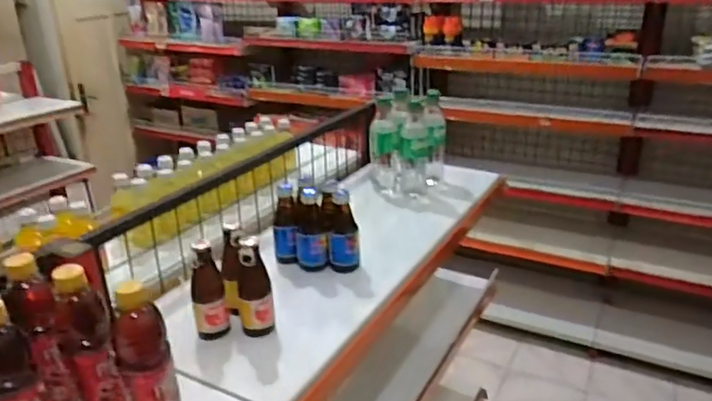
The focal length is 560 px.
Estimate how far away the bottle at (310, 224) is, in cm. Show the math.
Opposite edges: (308, 187), (313, 271)
Actual span ≈ 13.9 cm
Span in the image = √((313 − 308)² + (271 − 187)²) = 84 px
Distance from the camera = focal length × actual span ÷ span in the image = 560 × 13.9 ÷ 84 = 92.7 cm
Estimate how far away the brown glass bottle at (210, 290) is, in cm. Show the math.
Opposite edges: (198, 241), (216, 339)
Actual span ≈ 13.5 cm
Span in the image = √((216 − 198)² + (339 − 241)²) = 100 px
Distance from the camera = focal length × actual span ÷ span in the image = 560 × 13.5 ÷ 100 = 75.6 cm
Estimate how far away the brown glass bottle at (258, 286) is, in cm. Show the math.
Opposite edges: (251, 235), (259, 336)
Actual span ≈ 13.7 cm
Span in the image = √((259 − 251)² + (336 − 235)²) = 101 px
Distance from the camera = focal length × actual span ÷ span in the image = 560 × 13.7 ÷ 101 = 76.0 cm
